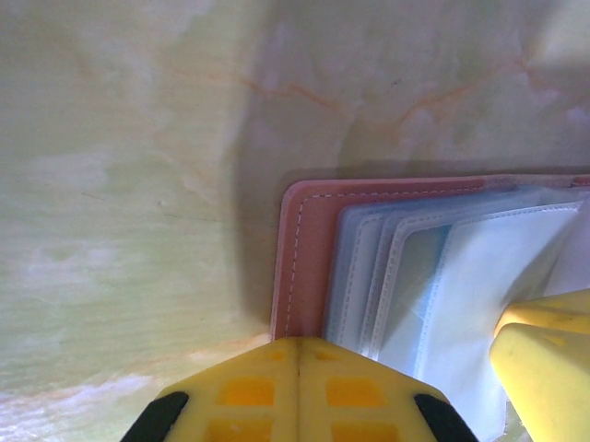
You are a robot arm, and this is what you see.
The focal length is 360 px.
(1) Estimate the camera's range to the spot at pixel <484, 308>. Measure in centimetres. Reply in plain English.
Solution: The distance between the lens and the spot at pixel <484, 308> is 11.4 centimetres.
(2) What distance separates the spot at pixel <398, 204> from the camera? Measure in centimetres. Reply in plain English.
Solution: The range from the camera to the spot at pixel <398, 204> is 8.7 centimetres.
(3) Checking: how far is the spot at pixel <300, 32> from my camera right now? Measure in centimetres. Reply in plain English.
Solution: The range from the camera to the spot at pixel <300, 32> is 6.6 centimetres.
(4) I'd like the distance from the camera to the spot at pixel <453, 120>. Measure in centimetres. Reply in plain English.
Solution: The spot at pixel <453, 120> sits 9.1 centimetres from the camera.
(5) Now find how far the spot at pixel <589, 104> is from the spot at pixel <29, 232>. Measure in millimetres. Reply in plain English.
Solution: The distance separating the spot at pixel <29, 232> and the spot at pixel <589, 104> is roughly 153 millimetres.
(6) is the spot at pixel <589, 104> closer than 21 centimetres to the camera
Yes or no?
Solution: Yes.
